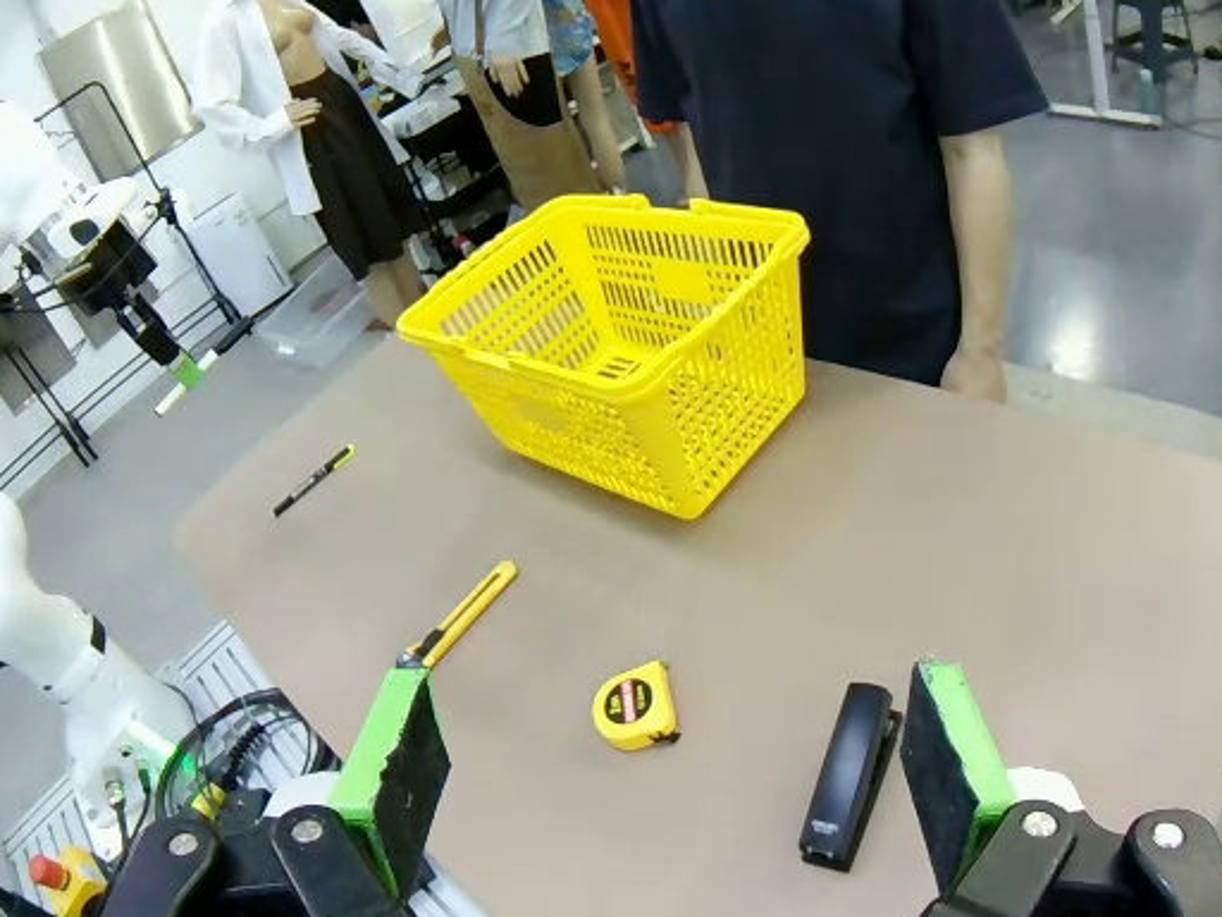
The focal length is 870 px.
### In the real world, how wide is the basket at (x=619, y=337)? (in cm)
37.6cm.

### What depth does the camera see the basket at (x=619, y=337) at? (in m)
0.997m.

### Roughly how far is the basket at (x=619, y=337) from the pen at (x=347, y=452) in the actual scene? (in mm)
377mm.

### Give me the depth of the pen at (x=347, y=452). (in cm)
104.5cm.

